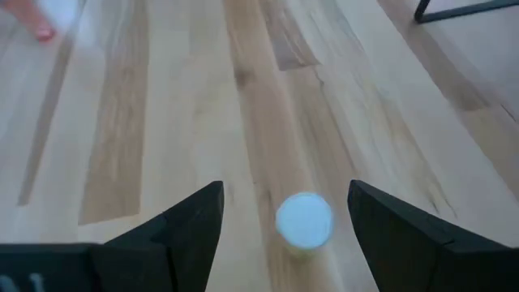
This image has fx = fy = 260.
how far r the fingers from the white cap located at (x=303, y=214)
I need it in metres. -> 0.021
